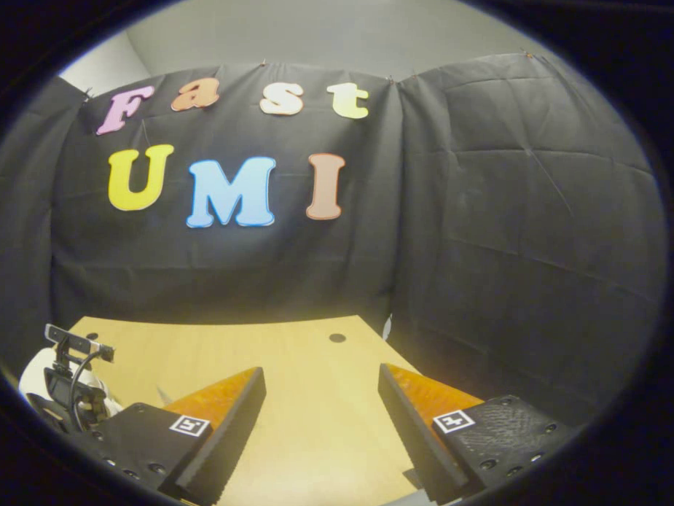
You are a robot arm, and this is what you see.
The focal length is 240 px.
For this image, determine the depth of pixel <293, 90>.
0.850 meters or so.

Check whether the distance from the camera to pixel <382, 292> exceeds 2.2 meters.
Nope.

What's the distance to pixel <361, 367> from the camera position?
Somewhere near 0.549 meters.

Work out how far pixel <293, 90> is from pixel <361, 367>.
Looks like 1.296 meters.

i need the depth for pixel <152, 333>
Depth: 0.535 meters.

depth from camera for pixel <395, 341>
0.961 meters, roughly.

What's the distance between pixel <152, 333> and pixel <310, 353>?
About 0.528 meters.

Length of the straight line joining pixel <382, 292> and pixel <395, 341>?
Looks like 0.268 meters.

